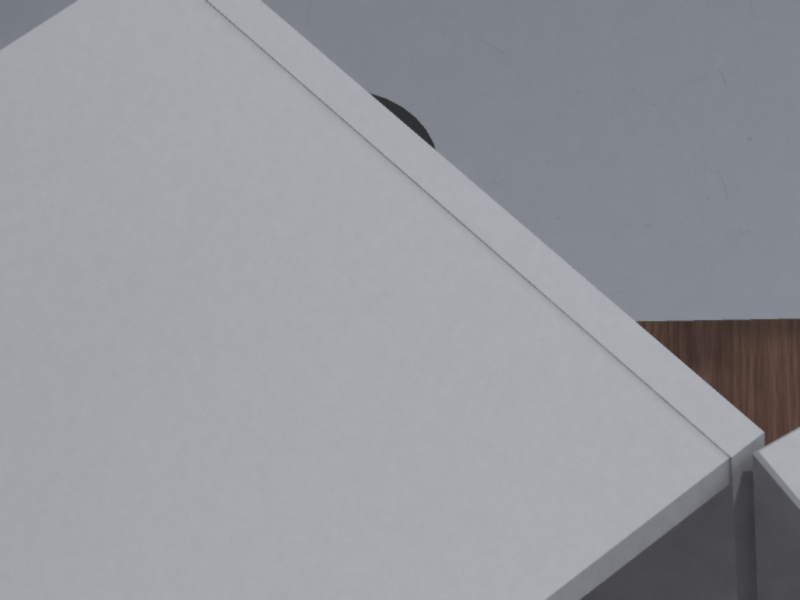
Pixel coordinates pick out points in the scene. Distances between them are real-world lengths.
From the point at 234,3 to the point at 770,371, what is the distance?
360mm

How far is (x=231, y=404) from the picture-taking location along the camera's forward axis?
2.144 feet

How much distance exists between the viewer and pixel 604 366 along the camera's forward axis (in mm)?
648

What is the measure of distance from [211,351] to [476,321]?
5.9 cm

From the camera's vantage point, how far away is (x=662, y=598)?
71.3 centimetres

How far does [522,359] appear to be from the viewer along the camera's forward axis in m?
0.652

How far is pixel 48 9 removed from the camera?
2304mm

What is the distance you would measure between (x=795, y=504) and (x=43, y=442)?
0.538ft

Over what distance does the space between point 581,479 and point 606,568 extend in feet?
0.066

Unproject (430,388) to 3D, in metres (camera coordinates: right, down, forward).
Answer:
(0.007, 0.019, 0.650)

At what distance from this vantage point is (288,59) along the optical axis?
71.4 centimetres

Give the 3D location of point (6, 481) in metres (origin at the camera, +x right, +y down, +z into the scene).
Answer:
(-0.085, 0.039, 0.647)

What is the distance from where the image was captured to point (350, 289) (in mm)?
669

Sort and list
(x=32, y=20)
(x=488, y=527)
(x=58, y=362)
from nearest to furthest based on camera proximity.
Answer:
1. (x=488, y=527)
2. (x=58, y=362)
3. (x=32, y=20)

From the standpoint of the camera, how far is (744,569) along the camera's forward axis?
2.186ft

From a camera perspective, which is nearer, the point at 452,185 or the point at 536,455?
the point at 536,455

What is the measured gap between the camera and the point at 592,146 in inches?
84.91

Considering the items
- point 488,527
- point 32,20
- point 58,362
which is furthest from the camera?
point 32,20

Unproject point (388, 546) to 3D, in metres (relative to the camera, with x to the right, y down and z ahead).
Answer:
(-0.002, 0.052, 0.626)

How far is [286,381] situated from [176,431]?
27mm

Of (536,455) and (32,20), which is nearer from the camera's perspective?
(536,455)

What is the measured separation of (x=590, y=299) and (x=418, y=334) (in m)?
0.039
